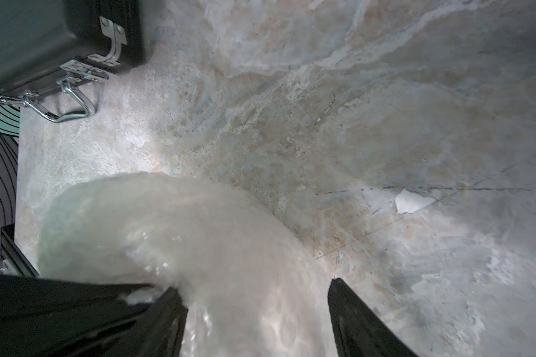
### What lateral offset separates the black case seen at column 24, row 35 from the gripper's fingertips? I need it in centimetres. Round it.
left 22cm

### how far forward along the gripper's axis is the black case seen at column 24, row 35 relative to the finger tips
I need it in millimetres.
162mm

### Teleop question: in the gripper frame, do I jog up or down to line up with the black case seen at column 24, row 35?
up

